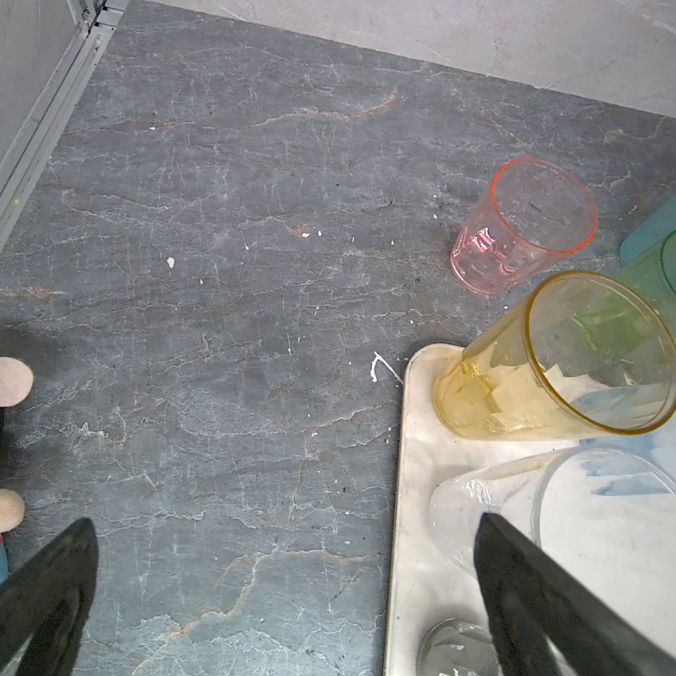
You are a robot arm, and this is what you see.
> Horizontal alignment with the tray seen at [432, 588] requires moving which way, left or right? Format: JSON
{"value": "right"}
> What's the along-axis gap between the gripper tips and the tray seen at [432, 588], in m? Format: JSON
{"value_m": 0.104}
